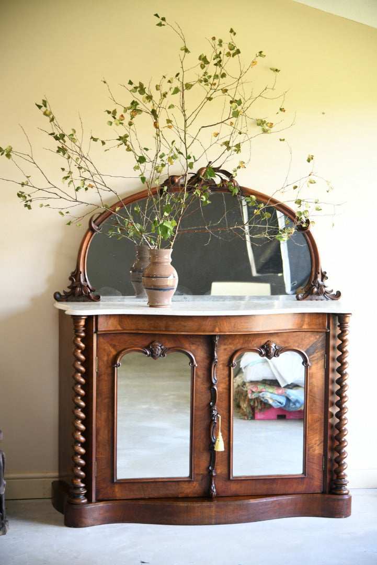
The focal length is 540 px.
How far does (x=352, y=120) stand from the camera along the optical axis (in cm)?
300

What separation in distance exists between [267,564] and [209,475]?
454mm

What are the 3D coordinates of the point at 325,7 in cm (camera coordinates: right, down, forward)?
(73, -146, 285)

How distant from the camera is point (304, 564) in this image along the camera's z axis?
219 cm

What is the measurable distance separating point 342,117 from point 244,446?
6.05 ft

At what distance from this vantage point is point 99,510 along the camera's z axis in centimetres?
243

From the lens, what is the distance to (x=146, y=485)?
2.46 m

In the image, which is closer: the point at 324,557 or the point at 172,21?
the point at 324,557

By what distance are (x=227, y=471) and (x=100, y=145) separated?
68.6 inches

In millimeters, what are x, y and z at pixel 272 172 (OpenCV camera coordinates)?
(460, -599, 2943)

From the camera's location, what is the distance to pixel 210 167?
99.4 inches

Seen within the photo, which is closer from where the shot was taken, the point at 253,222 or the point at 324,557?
the point at 324,557

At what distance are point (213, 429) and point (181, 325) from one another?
50cm

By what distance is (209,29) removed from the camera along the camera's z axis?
2877mm

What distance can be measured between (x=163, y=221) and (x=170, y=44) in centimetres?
105

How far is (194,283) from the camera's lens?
112 inches

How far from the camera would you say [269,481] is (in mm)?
2539

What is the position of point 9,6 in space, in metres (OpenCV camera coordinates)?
(-0.91, -1.40, 2.73)

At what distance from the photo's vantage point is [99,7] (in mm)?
2797

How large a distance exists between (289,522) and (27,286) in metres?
1.73
